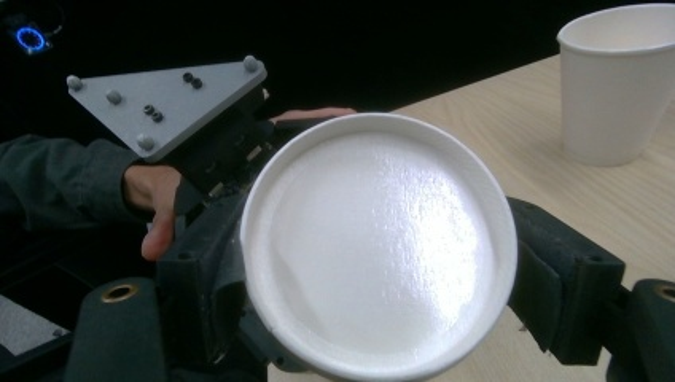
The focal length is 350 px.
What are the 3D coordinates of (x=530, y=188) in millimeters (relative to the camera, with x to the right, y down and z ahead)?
(170, -2, 301)

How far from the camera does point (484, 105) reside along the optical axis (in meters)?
0.414

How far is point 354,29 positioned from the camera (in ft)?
2.354

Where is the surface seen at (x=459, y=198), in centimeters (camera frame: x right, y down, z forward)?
(3.0, 0.2, 8.5)

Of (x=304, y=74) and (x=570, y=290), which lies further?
(x=304, y=74)

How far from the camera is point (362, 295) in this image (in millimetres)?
76

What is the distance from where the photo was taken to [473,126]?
39.0 centimetres

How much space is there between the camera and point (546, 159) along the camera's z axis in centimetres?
32.2

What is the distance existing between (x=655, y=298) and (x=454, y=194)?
0.133 feet

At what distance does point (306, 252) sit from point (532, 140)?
13.45 inches

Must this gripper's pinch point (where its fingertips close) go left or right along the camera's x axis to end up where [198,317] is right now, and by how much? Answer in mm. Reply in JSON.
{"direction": "left", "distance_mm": 36}

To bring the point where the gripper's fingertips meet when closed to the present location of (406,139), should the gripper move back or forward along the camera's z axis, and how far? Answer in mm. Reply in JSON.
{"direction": "back", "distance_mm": 23}

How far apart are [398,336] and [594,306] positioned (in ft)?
0.126

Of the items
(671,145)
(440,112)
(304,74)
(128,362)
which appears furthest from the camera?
(304,74)

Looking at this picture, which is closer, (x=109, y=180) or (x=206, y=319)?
(x=206, y=319)

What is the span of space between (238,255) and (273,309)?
0.014m

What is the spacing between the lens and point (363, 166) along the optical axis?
0.087 m

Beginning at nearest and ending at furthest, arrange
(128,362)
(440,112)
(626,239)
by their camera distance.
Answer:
(128,362) → (626,239) → (440,112)

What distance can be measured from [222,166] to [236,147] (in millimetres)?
11

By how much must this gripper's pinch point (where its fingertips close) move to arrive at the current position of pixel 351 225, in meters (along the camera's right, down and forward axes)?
(-0.005, 0.002, -0.029)

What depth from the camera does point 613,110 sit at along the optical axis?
0.869 feet

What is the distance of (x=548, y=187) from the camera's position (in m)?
0.298

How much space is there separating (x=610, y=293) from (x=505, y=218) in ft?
0.077

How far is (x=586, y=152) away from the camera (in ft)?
0.982

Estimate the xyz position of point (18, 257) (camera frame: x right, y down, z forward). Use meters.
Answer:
(-0.311, 0.065, 0.336)

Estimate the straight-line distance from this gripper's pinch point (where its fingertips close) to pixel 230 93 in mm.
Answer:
77
